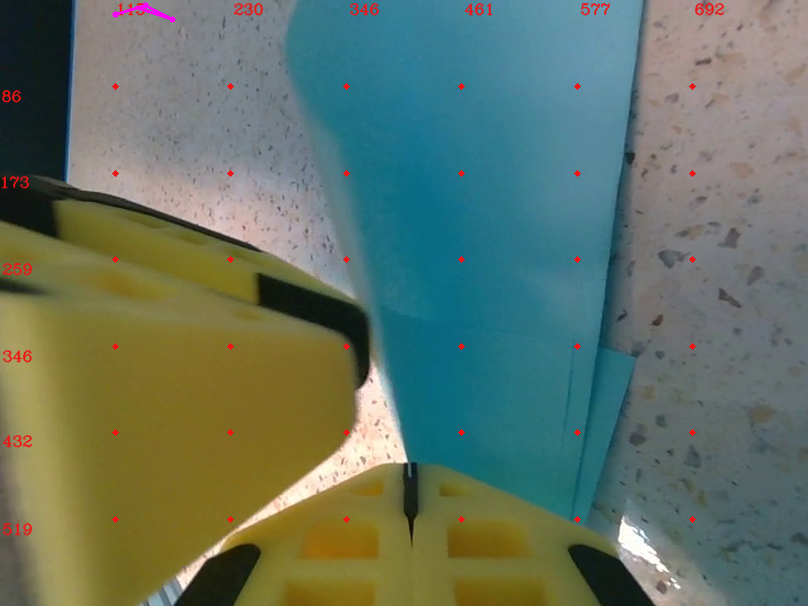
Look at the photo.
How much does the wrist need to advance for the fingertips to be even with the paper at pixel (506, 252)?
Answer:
4.3 cm
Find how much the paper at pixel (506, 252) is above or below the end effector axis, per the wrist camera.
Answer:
up: 3.2 cm
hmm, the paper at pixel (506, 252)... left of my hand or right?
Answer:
right
